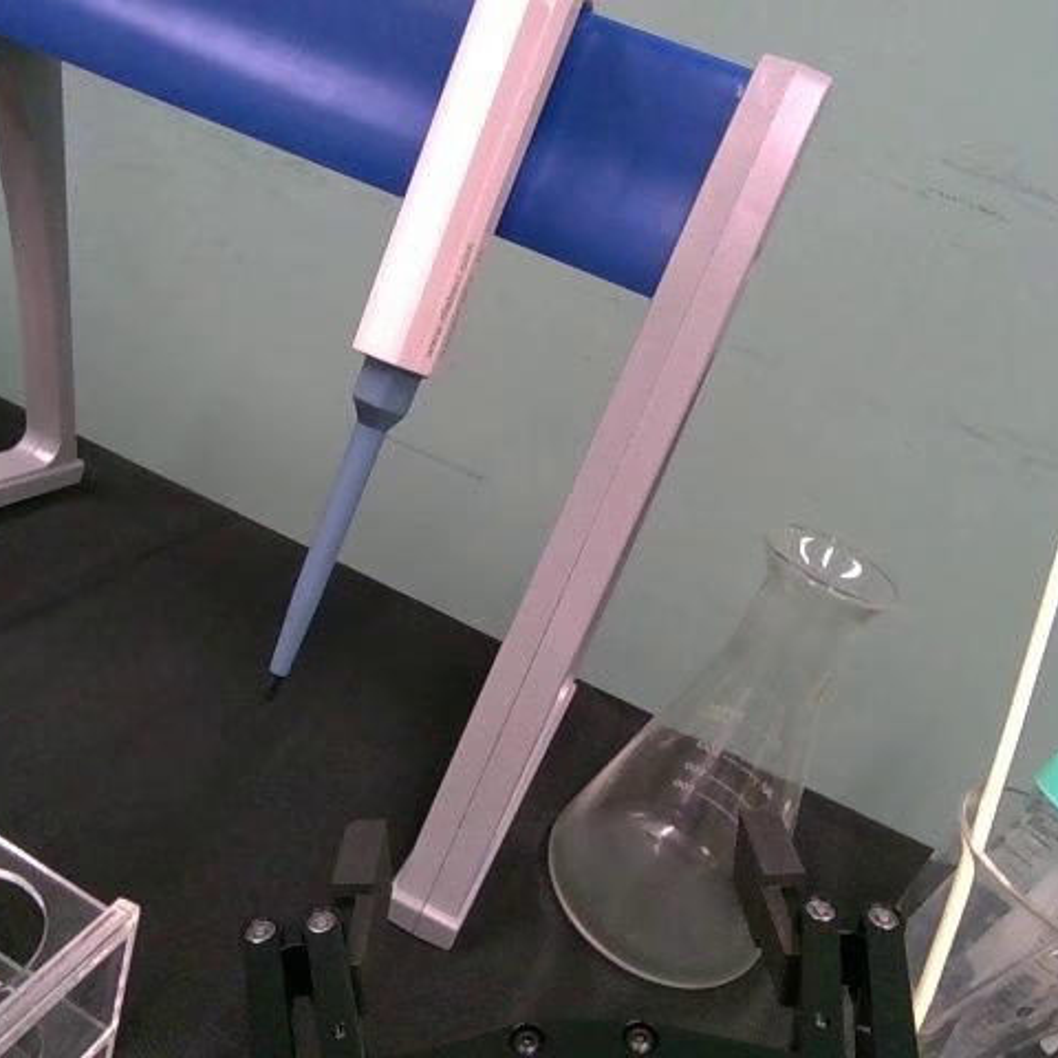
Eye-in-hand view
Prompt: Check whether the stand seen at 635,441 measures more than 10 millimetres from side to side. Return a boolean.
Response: true

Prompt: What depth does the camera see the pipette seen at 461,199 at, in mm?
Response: Approximately 226 millimetres.

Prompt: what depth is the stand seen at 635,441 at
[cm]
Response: About 24.5 centimetres.

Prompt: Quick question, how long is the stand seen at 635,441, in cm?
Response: Looks like 27.9 centimetres.

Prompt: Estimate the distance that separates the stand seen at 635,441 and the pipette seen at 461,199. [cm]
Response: Around 8.0 centimetres.

